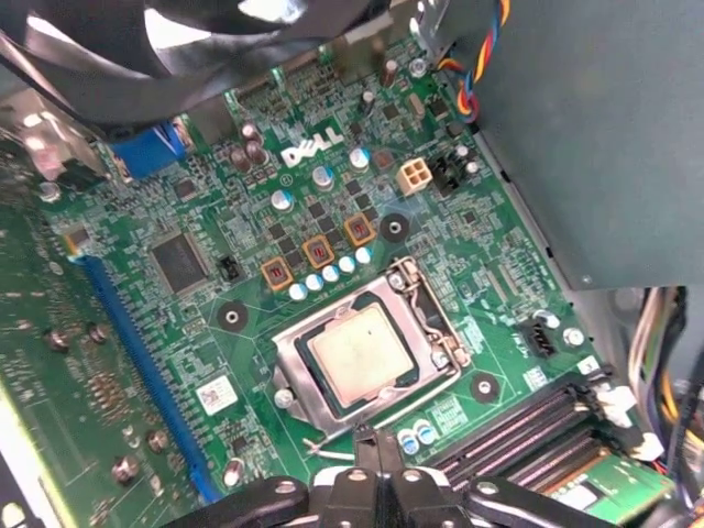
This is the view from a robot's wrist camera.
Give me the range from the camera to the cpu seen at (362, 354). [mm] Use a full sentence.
The camera sees the cpu seen at (362, 354) at a depth of 172 mm.
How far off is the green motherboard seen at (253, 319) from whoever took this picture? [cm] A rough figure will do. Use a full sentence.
Looking through the camera, the green motherboard seen at (253, 319) is about 18 cm away.
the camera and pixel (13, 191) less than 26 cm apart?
Yes
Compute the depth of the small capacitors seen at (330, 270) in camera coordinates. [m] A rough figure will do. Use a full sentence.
The range from the camera to the small capacitors seen at (330, 270) is 0.17 m.
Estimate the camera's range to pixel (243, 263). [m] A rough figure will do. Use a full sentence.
Pixel (243, 263) has a depth from the camera of 0.18 m.
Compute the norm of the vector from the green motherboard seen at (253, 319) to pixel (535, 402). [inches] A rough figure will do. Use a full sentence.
The 3D distance between the green motherboard seen at (253, 319) and pixel (535, 402) comes to 5 in.
